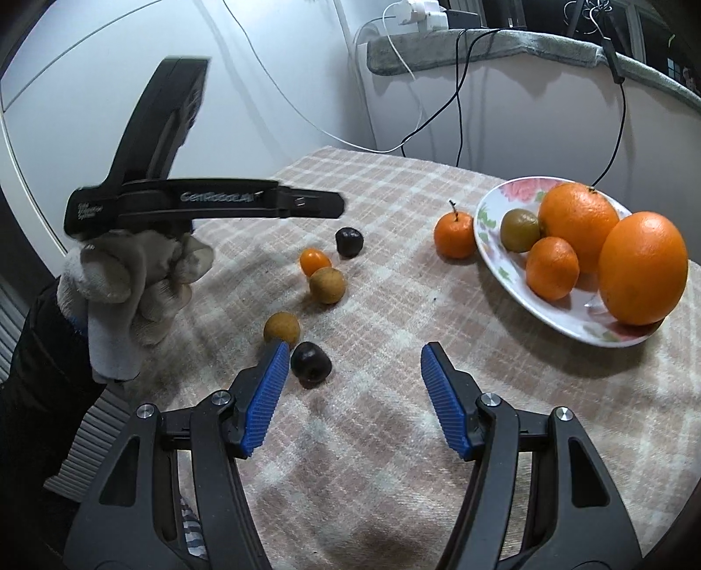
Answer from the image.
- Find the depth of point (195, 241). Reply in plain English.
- Somewhere near 16.1 cm.
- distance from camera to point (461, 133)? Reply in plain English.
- 40.9 cm.
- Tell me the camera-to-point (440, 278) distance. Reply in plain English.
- Roughly 19.4 cm from the viewpoint.
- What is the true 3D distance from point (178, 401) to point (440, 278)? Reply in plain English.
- I get 22.4 cm.
